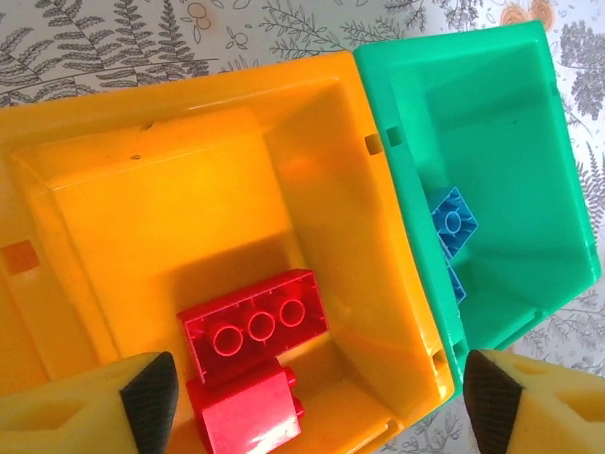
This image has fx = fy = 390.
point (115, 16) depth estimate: 17.7 centimeters.
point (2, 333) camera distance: 9.2 centimeters.
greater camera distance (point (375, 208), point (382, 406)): Point (382, 406).
